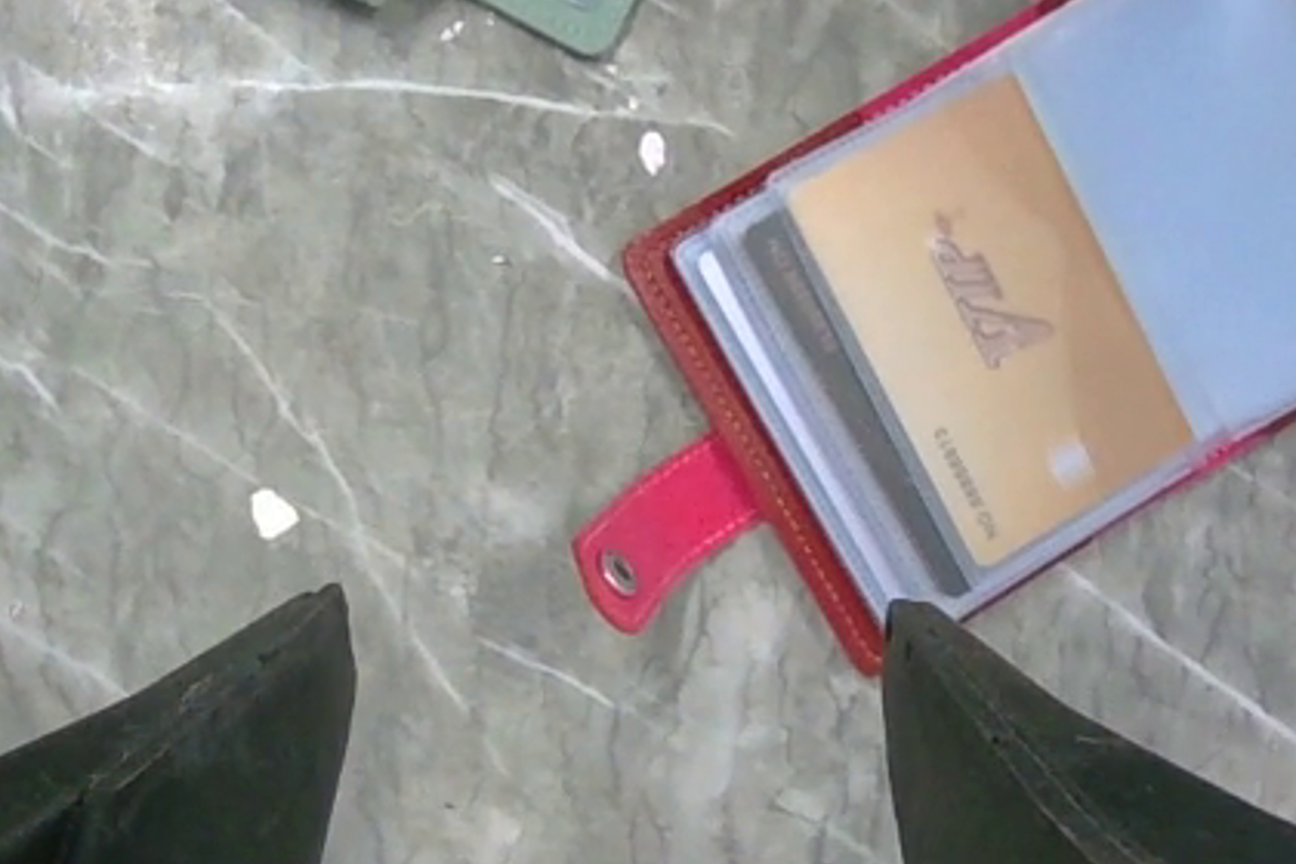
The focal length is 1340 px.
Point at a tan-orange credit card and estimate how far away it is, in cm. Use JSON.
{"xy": [939, 214], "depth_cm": 26.6}
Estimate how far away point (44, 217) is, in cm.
26.3
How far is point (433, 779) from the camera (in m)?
0.280
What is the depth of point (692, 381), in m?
0.273
